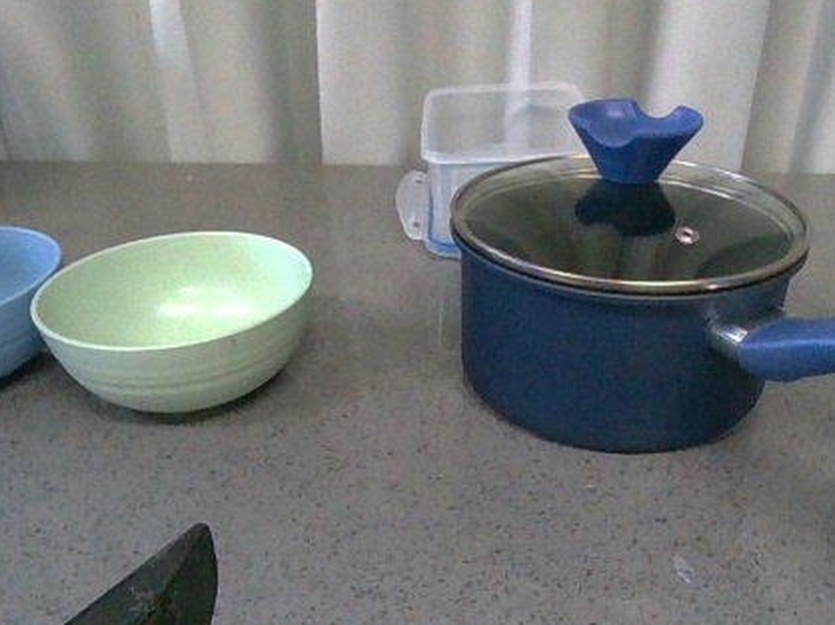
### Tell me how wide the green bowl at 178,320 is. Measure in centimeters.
12.4 cm.

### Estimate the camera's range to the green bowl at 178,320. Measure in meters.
0.448 m.

